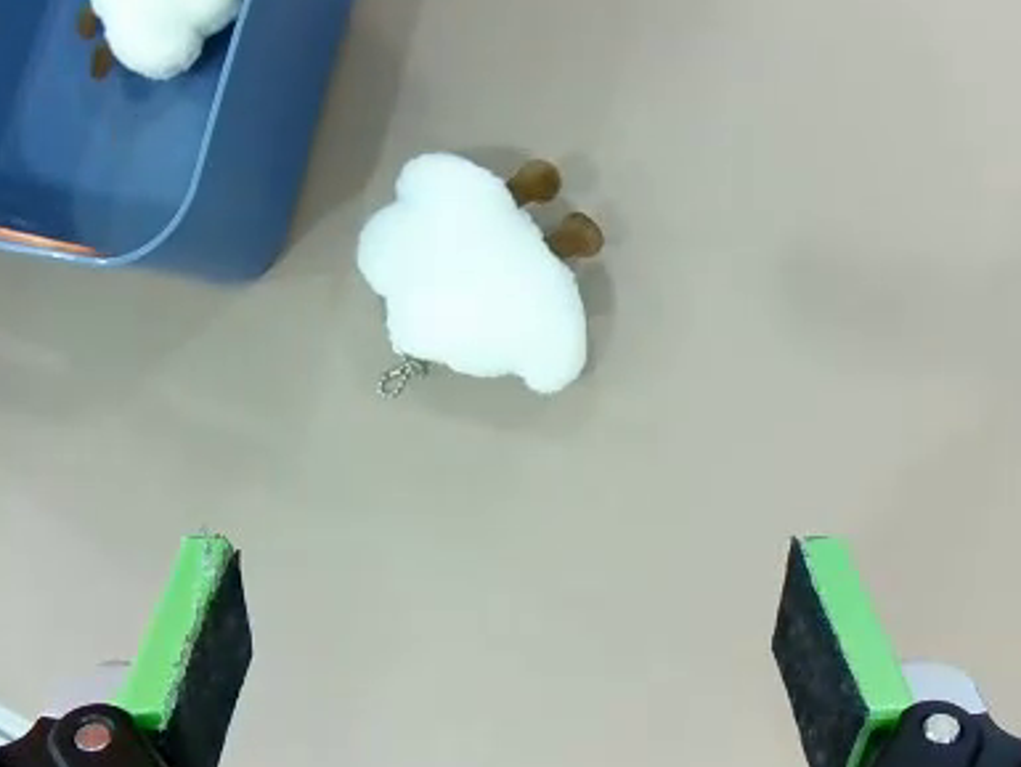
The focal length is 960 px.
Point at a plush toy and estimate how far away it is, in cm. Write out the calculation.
Location: (473, 269)
Opposite edges: (362, 275), (571, 272)
Apparent size = sqrt((571 - 362)^2 + (275 - 272)^2) = 209 px
Actual size: about 8.5 cm
Depth = focal length * actual size / apparent size = 960 * 8.5 / 209 = 39.0 cm
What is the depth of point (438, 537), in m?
0.40
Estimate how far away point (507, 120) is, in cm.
41.6
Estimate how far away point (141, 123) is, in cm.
45.1
